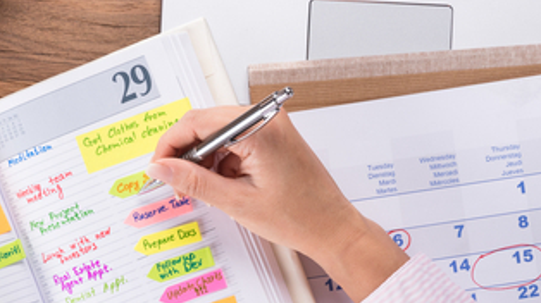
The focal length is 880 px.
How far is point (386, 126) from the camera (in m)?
0.605
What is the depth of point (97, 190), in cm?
57.7
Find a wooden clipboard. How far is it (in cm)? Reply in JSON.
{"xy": [522, 66], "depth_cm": 60.7}
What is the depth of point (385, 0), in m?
0.618
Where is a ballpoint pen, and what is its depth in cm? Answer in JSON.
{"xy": [233, 131], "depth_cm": 50.5}
